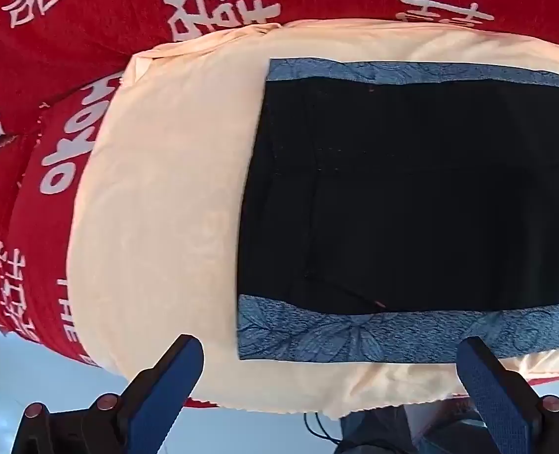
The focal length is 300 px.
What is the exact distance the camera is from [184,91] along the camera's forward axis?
16.28 inches

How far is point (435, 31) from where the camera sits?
13.64 inches

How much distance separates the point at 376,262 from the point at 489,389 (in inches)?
7.43

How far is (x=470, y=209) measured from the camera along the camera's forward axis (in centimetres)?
24.7

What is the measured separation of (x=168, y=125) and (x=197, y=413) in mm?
882

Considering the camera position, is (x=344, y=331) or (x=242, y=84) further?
(x=242, y=84)

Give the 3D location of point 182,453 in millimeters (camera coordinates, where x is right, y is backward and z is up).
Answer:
(-384, -823, -781)

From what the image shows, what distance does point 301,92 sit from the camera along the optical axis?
13.26 inches

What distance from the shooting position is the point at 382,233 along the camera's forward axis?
264mm

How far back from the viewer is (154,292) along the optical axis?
314 mm

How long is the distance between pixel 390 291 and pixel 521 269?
0.423 ft

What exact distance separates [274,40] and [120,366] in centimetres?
49.5

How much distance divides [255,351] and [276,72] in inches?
12.92

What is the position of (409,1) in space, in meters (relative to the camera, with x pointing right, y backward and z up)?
(0.168, -0.318, 0.329)

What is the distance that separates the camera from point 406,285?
246 millimetres

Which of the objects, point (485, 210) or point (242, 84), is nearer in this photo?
point (485, 210)

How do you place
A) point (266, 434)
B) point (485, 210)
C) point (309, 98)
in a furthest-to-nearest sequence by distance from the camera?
point (266, 434)
point (309, 98)
point (485, 210)

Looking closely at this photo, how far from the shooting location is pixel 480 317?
21.6 centimetres

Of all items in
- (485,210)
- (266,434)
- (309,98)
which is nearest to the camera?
(485,210)

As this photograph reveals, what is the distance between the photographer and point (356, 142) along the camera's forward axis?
0.303m

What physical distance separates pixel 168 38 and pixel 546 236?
60.7 cm

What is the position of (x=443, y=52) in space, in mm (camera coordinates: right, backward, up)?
(221, -336, 256)

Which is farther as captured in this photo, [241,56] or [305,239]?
[241,56]
